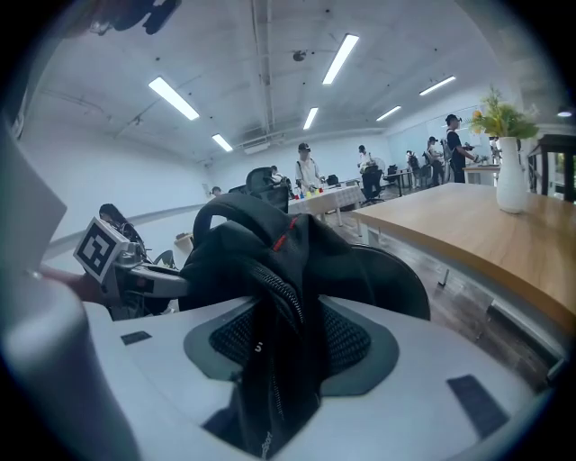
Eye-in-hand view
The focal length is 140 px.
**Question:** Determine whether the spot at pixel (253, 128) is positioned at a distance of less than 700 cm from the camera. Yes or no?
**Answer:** yes

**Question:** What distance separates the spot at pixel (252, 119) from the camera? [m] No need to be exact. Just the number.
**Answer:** 3.34

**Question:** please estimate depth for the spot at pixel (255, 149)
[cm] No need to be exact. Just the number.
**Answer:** 449

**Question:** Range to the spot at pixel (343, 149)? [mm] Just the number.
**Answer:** 4845

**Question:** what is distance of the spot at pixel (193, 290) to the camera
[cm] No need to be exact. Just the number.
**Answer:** 16

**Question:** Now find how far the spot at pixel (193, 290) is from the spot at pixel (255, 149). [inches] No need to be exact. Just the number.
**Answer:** 214

